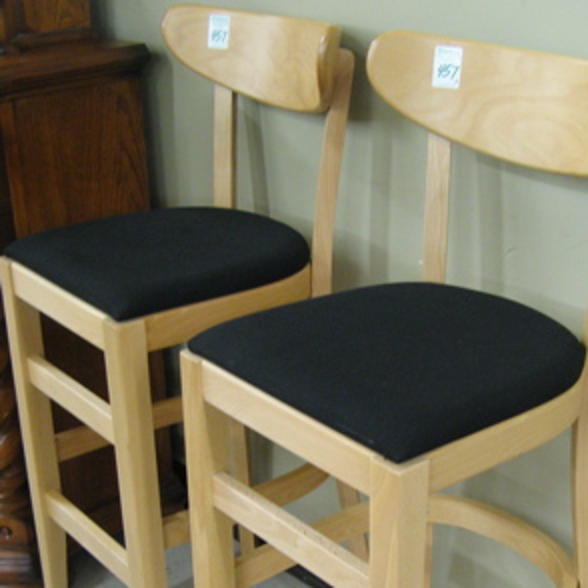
the seat cushion at 401,361 major axis length - 0.50 meters
the seat cushion at 401,361 range from camera - 2.03 meters
